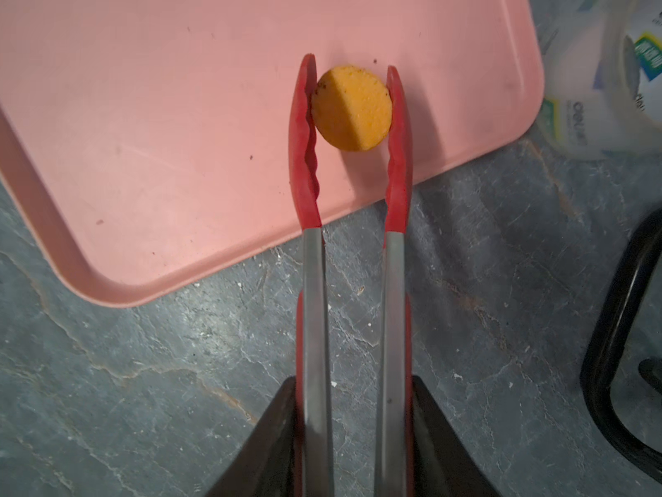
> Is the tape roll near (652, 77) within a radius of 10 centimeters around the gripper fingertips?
Nope.
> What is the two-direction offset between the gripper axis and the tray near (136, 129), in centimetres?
12.5 centimeters left, then 7.0 centimeters up.
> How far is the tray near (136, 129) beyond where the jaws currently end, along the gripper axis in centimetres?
About 10.3 centimeters.
